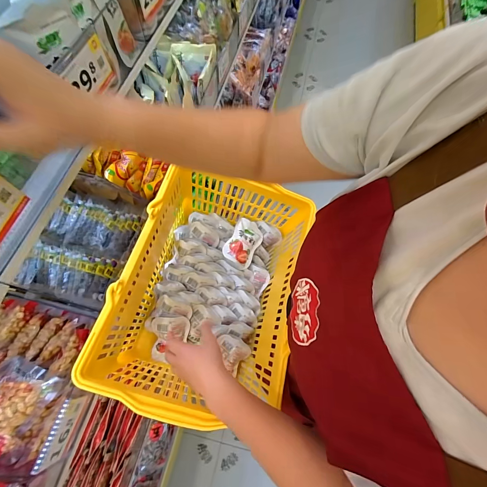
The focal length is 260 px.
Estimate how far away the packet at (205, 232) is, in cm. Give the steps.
Edges: (188, 227), (219, 239)
Physical size ≈ 8.1 cm
Size in pixels = √((219 - 188)² + (239 - 227)²) = 33 px
Depth = focal length · physical size / size in pixels = 260 · 8.1 / 33 = 63.8 cm
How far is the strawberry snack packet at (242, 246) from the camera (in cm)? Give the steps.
Edges: (255, 223), (232, 262)
Physical size ≈ 11.3 cm
Size in pixels = √((255 - 232)² + (262 - 223)²) = 45 px
Depth = focal length · physical size / size in pixels = 260 · 11.3 / 45 = 65.3 cm
